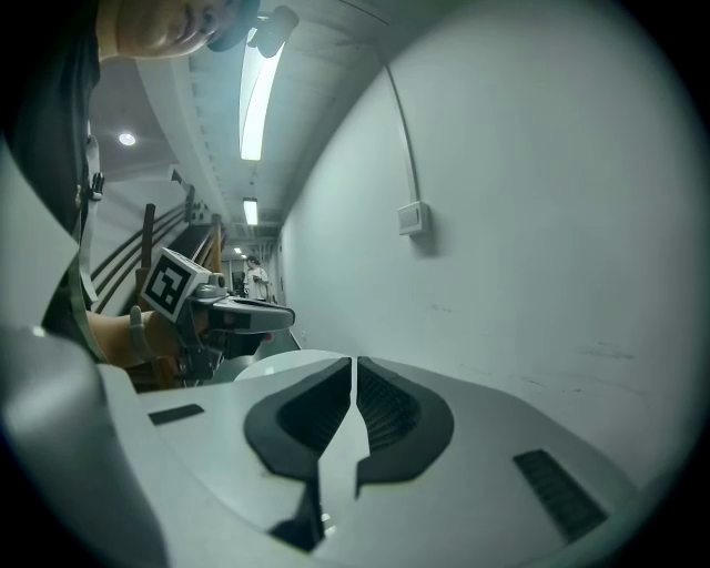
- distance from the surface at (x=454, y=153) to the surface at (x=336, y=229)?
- Around 73.8 cm, point to point.
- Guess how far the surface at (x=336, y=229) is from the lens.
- Maybe 97.7 cm.
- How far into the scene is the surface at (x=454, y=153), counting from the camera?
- The surface at (x=454, y=153) sits about 34.3 cm away.
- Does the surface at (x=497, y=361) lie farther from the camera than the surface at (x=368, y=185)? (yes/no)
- no
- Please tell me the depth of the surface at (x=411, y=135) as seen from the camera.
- Roughly 44.7 cm.
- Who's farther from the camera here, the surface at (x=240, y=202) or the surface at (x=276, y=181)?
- The surface at (x=240, y=202), I'd say.
